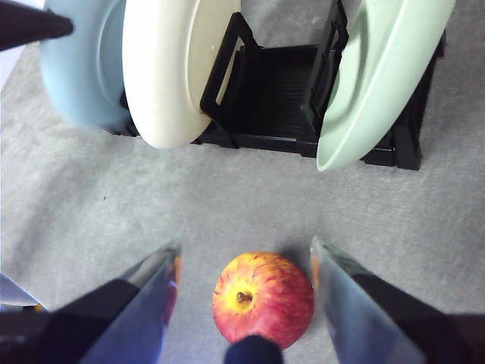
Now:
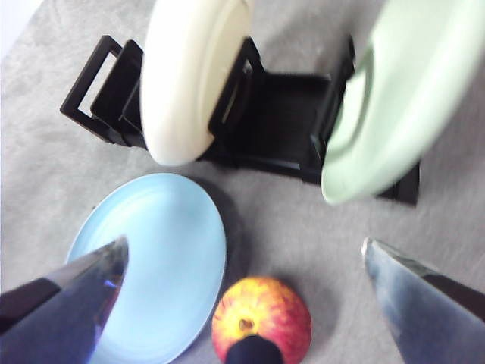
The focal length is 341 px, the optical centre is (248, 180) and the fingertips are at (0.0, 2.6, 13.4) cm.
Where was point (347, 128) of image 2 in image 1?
[344, 96]
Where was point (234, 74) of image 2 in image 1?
[224, 52]
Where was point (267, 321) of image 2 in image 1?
[263, 292]
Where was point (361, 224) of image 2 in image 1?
[361, 193]
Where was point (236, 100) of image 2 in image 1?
[232, 79]
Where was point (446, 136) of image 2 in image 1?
[449, 94]
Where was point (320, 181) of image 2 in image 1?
[316, 152]
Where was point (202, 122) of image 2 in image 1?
[193, 104]
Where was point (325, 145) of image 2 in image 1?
[320, 115]
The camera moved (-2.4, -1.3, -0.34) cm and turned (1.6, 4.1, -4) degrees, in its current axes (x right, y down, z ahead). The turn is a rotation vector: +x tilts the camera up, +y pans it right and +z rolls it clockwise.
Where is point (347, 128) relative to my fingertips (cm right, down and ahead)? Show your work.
Same point in image 1: (344, 96)
Lens distortion: small
Corrected for the turn = (344, 96) rotated by (-1.6, -4.1, 4) degrees = (323, 113)
Parallax in x = 323 − 347 = -24 px
Pixels from centre = 323 − 248 = 75 px
Depth = (focal length × move right − pixels from centre × move ahead) ÷ parallax = (341 × (-2.4) − 75 × (-0.34)) ÷ (-24) = (-818.4 − (-25.5)) ÷ (-24) = -792.9 ÷ (-24) = 33.0 cm
Right of the camera = (x − centre x) × depth ÷ focal length = (347 − 248) × 33.0 ÷ 341 = 9.6 cm
Down from the camera = (y − centre y) × depth ÷ focal length = (128 − 180) × 33.0 ÷ 341 = -5.0 cm
Offset = (right, down, depth) − fingertips = (9.6, -5.0, 33.0) − (0.0, 2.6, 13.4) = (9.6, -7.6, 19.6) cm
Would the fingertips close on that exact spot? no
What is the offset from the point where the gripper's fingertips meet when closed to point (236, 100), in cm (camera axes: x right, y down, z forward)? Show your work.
Same point in image 1: (232, 79)
Lens distortion: small
Corrected for the turn = (232, 79) rotated by (-1.6, -4.1, 4) degrees = (214, 87)
Parallax in x = 214 − 236 = -22 px
Pixels from centre = 214 − 248 = -34 px
Depth = (focal length × move right − pixels from centre × move ahead) ÷ parallax = (341 × (-2.4) − (-34) × (-0.34)) ÷ (-22) = (-818.4 − 11.56) ÷ (-22) = -829.96 ÷ (-22) = 37.7 cm
Right of the camera = (x − centre x) × depth ÷ focal length = (236 − 248) × 37.7 ÷ 341 = -1.3 cm
Down from the camera = (y − centre y) × depth ÷ focal length = (100 − 180) × 37.7 ÷ 341 = -8.8 cm
Offset = (right, down, depth) − fingertips = (-1.3, -8.8, 37.7) − (0.0, 2.6, 13.4) = (-1.3, -11.4, 24.3) cm
Would the fingertips close on that exact spot? no
